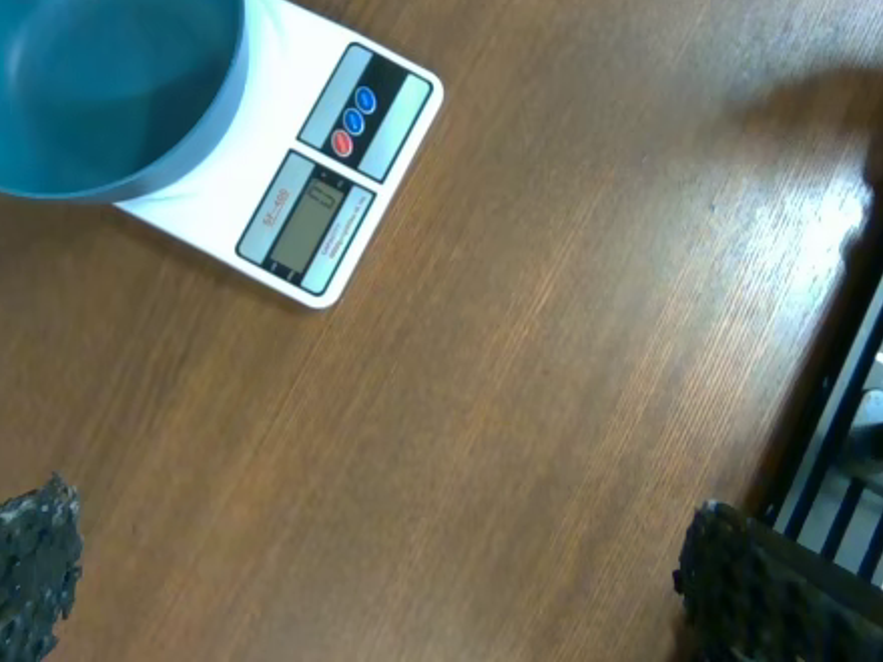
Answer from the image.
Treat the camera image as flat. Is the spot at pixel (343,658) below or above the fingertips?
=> Below.
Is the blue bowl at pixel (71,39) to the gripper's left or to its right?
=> left
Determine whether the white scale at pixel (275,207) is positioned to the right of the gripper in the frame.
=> No.
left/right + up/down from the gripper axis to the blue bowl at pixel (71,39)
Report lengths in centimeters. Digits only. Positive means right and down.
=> -18.0, -4.5
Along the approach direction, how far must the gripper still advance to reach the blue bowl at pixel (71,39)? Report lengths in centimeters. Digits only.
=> 31.9
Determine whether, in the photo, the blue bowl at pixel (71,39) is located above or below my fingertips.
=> Above.
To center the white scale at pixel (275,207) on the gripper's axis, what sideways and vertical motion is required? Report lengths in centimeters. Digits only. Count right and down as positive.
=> -6.5, 4.1
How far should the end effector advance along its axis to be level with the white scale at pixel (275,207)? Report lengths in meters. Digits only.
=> 0.281
